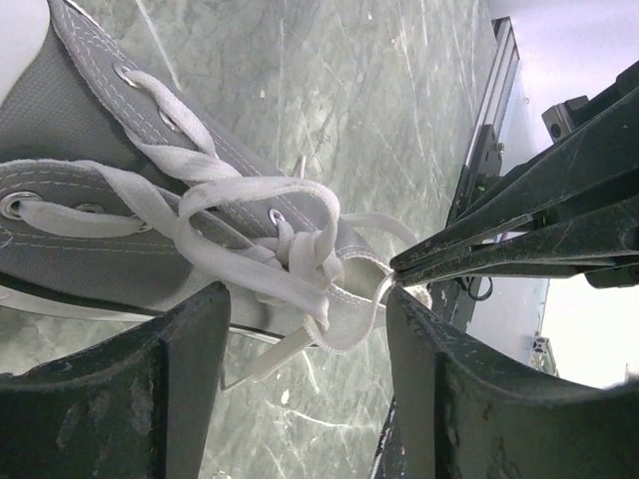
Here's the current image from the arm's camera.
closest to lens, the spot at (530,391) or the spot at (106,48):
the spot at (530,391)
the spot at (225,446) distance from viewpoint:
21.7 cm
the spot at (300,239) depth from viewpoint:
15.3 cm
